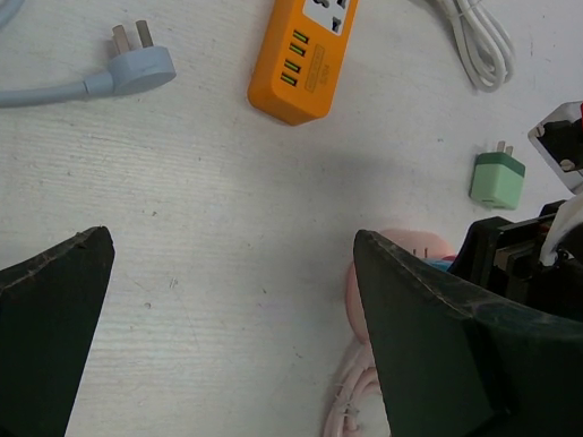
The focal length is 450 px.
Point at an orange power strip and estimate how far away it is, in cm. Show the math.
Position in the image: (297, 69)
Edges: (275, 4), (351, 27)
Apparent size = √((351 − 275)² + (27 − 4)²) = 79 px
True size ≈ 5.6 cm
Depth = focal length × true size / apparent size = 450 × 5.6 / 79 = 31.9 cm
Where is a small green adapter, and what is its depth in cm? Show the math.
Position in the image: (498, 179)
Edges: (475, 171), (523, 179)
Apparent size = √((523 − 475)² + (179 − 171)²) = 49 px
True size ≈ 4.4 cm
Depth = focal length × true size / apparent size = 450 × 4.4 / 49 = 40.4 cm
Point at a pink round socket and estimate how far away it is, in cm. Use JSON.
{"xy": [426, 245], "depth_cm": 34.4}
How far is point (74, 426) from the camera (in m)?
0.248
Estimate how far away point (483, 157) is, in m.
0.412
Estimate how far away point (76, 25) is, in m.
0.255
